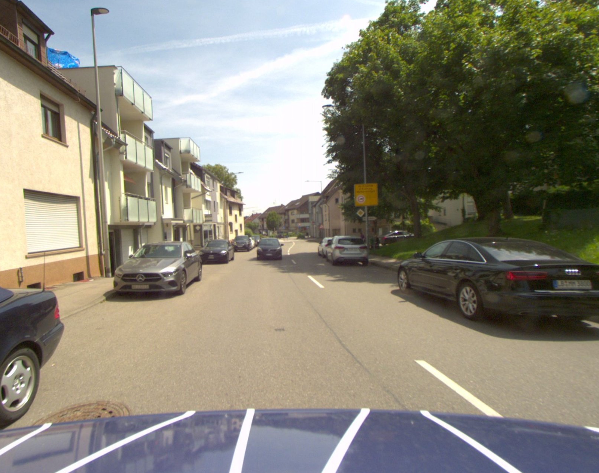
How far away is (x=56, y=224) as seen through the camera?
9988mm

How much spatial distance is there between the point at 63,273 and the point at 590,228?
17114 mm

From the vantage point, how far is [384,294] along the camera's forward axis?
10.3 m

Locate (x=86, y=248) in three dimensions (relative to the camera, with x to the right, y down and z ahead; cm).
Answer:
(-793, 43, 1154)

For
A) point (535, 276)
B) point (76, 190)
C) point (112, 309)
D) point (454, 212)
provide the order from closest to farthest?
1. point (535, 276)
2. point (112, 309)
3. point (76, 190)
4. point (454, 212)

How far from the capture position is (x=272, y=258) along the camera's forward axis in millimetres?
22894

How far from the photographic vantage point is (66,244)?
10451mm

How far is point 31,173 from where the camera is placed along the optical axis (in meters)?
8.68

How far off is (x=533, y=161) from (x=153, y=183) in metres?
18.6

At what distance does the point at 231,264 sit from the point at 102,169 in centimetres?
968

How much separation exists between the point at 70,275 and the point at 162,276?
4936mm

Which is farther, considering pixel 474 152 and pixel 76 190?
pixel 474 152

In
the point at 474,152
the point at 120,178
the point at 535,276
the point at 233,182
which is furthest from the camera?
the point at 233,182

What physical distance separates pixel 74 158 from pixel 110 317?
736 centimetres

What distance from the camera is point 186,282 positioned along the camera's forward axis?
30.1 ft

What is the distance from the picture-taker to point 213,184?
3929 centimetres

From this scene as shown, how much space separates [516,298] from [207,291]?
763cm

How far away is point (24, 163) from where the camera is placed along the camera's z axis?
8.42 m

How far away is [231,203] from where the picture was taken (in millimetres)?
50520

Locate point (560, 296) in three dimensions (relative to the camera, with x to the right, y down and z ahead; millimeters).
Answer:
(3655, 872, 5451)

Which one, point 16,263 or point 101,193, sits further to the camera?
point 101,193

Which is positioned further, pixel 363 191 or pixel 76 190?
pixel 363 191

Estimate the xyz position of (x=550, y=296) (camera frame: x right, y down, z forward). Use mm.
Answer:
(3530, 867, 5472)
